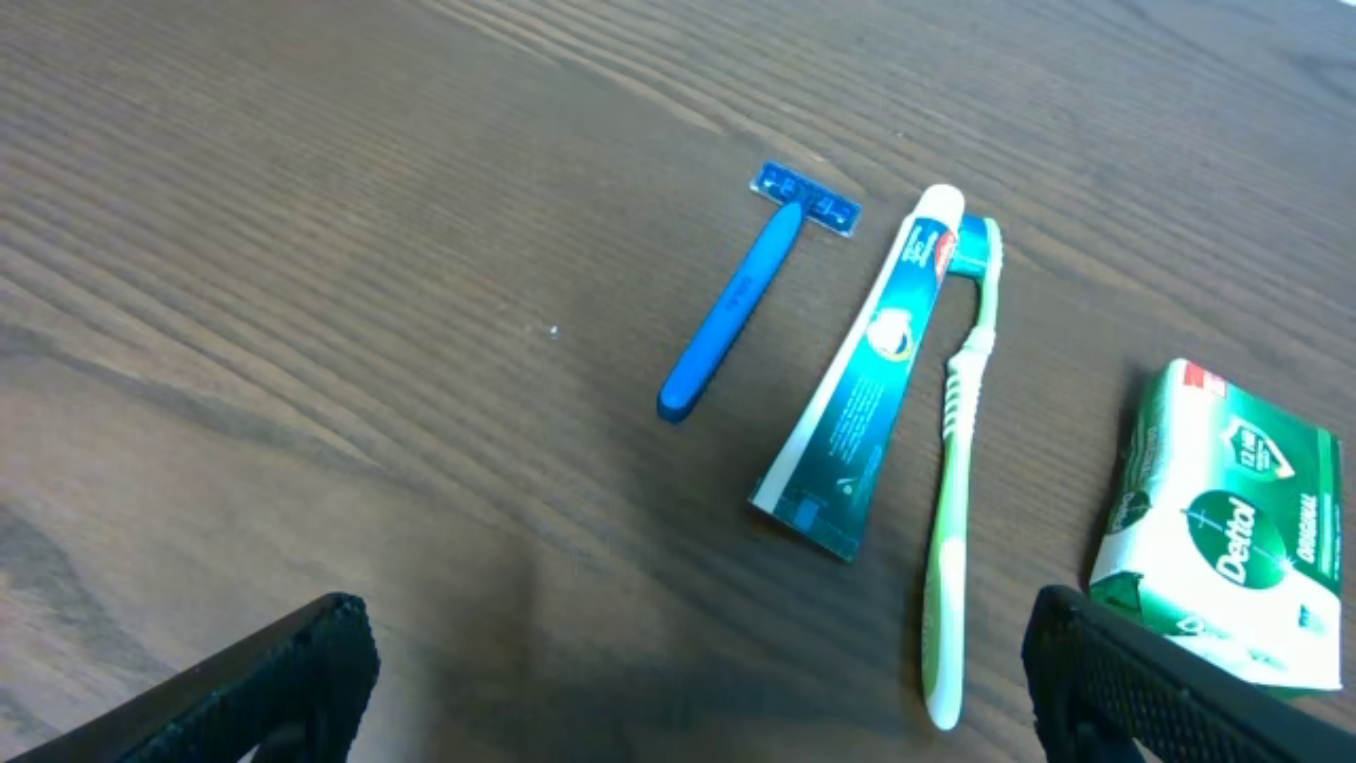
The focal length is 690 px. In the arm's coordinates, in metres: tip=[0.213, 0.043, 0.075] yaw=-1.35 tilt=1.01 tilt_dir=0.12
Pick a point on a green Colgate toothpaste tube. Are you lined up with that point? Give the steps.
Green Colgate toothpaste tube: at (816, 486)
Where the gripper would land, going straight down: (617, 702)
Offset right in the image: about 0.053 m
Offset up in the image: about 0.058 m
Image right, in the arm's axes = (cos(yaw), sin(yaw)) = (cos(-1.35), sin(-1.35)) = (0.219, -0.976)
Image up, in the arm's axes = (-sin(yaw), cos(yaw)) = (0.976, 0.219)
Move = offset right * image right + offset up * image up = 0.053 * (0.219, -0.976) + 0.058 * (0.976, 0.219) = (0.068, -0.039) m
Goal = tip + move = (0.213, 0.043) + (0.068, -0.039) = (0.281, 0.004) m
Length of the move = sqrt(0.068^2 + (-0.039)^2) = 0.078 m
Lined up (within 0.02 m)? 0.078 >= 0.02, so no
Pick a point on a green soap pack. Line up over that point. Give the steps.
Green soap pack: at (1217, 569)
Where the gripper would land, going straight down: (617, 702)
Offset right in the image: about 0.155 m
Offset up in the image: about 0.033 m
Image right, in the arm's axes = (cos(yaw), sin(yaw)) = (cos(-1.35), sin(-1.35)) = (0.219, -0.976)
Image up, in the arm's axes = (-sin(yaw), cos(yaw)) = (0.976, 0.219)
Move = offset right * image right + offset up * image up = 0.155 * (0.219, -0.976) + 0.033 * (0.976, 0.219) = (0.066, -0.144) m
Goal = tip + move = (0.213, 0.043) + (0.066, -0.144) = (0.279, -0.101) m
Length of the move = sqrt(0.066^2 + (-0.144)^2) = 0.158 m
Lined up already (within 0.02 m)? 0.158 >= 0.02, so no
